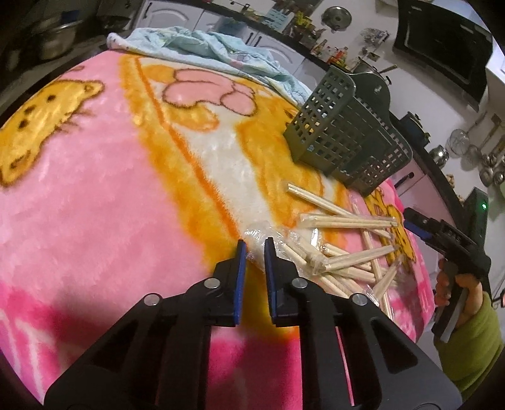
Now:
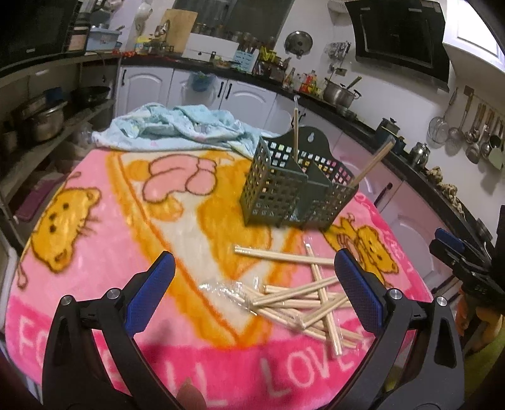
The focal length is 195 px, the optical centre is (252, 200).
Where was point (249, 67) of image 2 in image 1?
[280, 27]
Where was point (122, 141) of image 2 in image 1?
[144, 46]
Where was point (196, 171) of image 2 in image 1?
[232, 91]
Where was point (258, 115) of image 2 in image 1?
hidden
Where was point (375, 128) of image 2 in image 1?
[399, 118]
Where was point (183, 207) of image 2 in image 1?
[218, 120]
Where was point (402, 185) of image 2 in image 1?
[424, 178]
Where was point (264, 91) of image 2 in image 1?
[292, 52]
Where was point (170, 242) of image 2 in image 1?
[199, 156]
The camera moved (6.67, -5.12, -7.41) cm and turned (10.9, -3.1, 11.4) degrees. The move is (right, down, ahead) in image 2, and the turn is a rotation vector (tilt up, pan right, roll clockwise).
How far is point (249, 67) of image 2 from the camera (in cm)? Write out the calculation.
Same point in image 1: (280, 27)
Lens distortion: too large to triangulate
Depth by eye ≈ 160.2 cm
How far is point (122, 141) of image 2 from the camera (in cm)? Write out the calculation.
Same point in image 1: (144, 46)
Lens distortion: too large to triangulate
Depth by eye ≈ 34.6 cm
